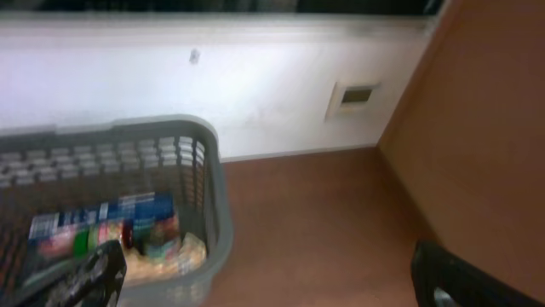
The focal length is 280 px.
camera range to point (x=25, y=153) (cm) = 47.0
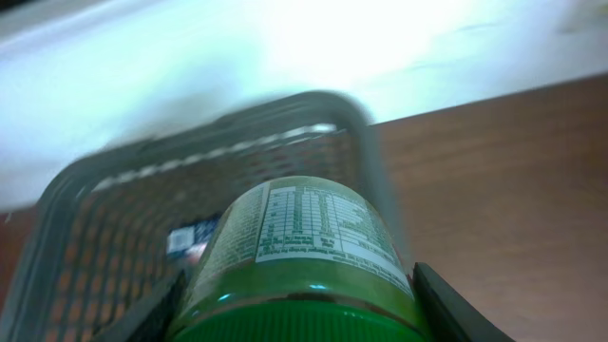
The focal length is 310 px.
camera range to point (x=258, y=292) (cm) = 6.3
